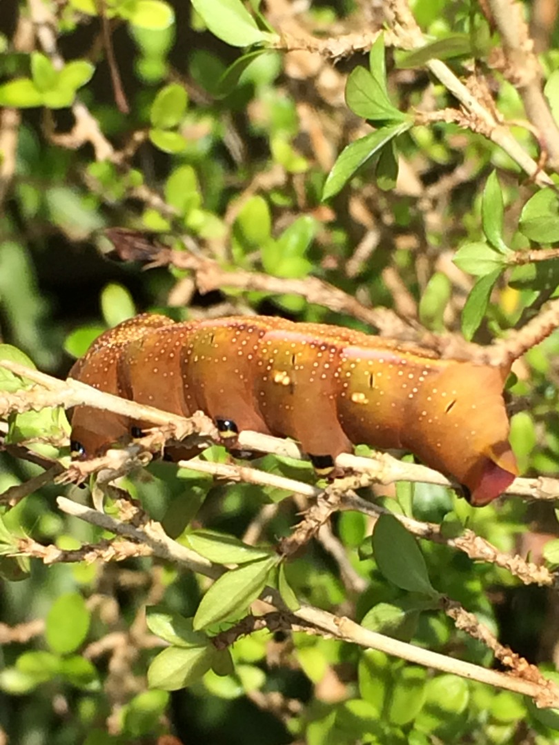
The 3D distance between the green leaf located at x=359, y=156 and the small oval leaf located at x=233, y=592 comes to 2.5 in.
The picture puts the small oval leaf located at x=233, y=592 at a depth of 7.1 in.
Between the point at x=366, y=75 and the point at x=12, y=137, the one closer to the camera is the point at x=366, y=75.
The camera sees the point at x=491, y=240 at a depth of 7.7 in.
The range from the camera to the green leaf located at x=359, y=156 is 7.5 in.
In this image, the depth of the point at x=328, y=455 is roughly 7.6 in.
